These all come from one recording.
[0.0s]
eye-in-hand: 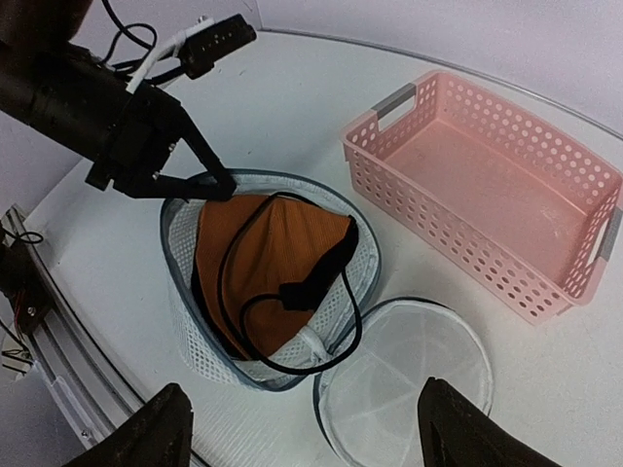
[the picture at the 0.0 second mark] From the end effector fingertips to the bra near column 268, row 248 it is 16.9 cm.
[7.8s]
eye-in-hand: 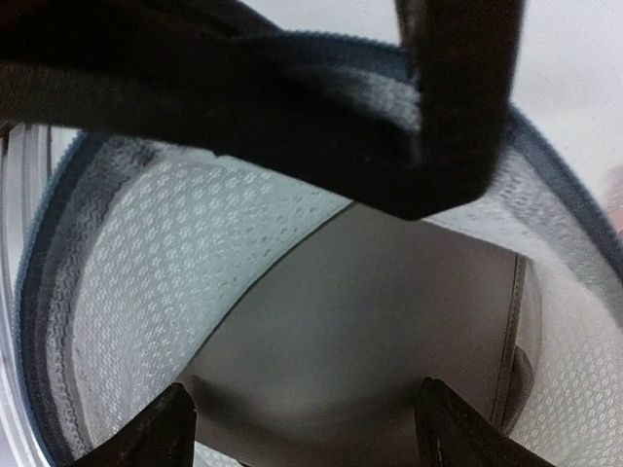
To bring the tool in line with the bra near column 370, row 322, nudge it right.
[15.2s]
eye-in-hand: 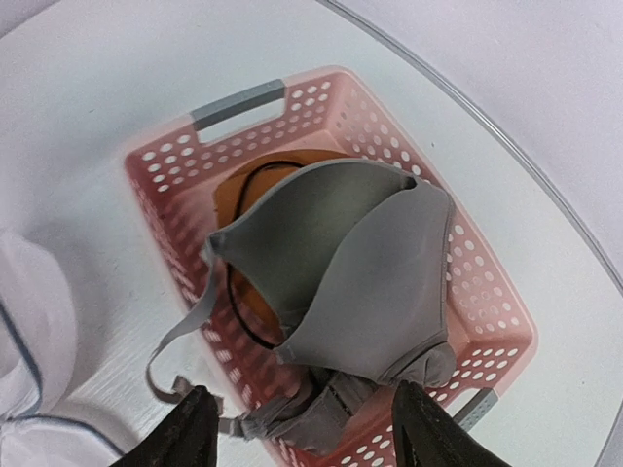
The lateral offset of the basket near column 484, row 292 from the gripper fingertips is 14.7 cm right.
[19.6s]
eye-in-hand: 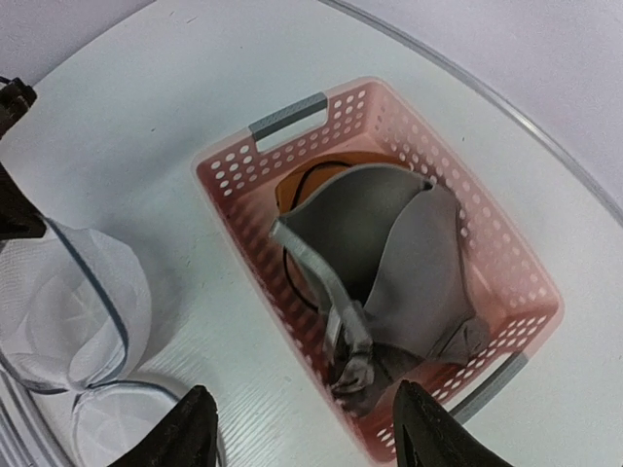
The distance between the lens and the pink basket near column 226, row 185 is 31.5 cm.
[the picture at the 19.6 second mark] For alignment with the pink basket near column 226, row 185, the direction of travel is left.
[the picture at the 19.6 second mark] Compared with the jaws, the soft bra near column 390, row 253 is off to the right.
